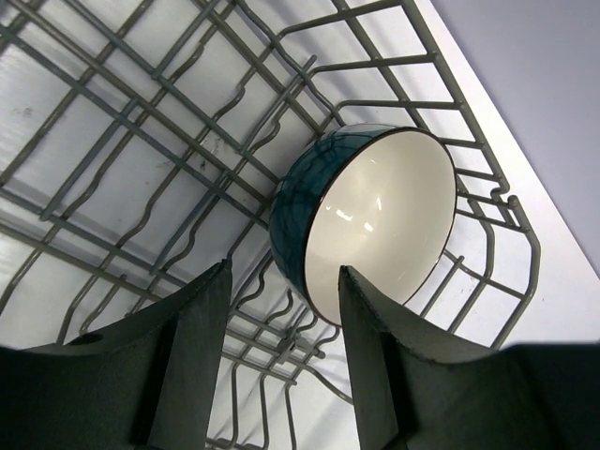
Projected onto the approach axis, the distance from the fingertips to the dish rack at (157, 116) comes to 3.1 inches.
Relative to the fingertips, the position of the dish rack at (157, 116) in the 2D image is higher.
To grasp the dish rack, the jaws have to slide left.
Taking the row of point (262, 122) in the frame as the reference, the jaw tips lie below it.
